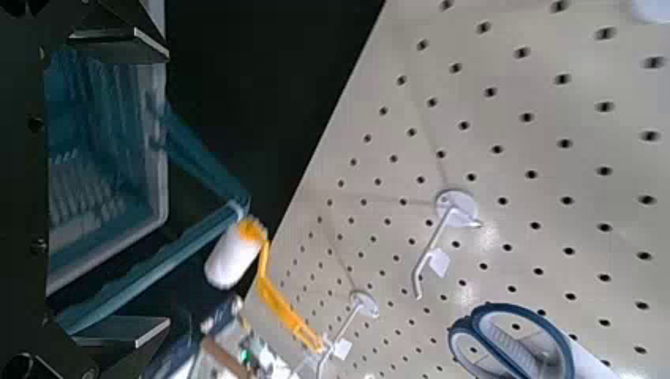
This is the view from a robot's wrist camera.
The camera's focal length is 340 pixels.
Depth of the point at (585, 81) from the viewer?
19.9 cm
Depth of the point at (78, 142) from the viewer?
39.7 cm
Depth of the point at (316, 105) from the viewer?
33.5 cm
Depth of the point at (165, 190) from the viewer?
36.9 cm
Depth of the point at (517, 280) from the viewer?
27.7 cm
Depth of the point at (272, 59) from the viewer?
33.7 cm
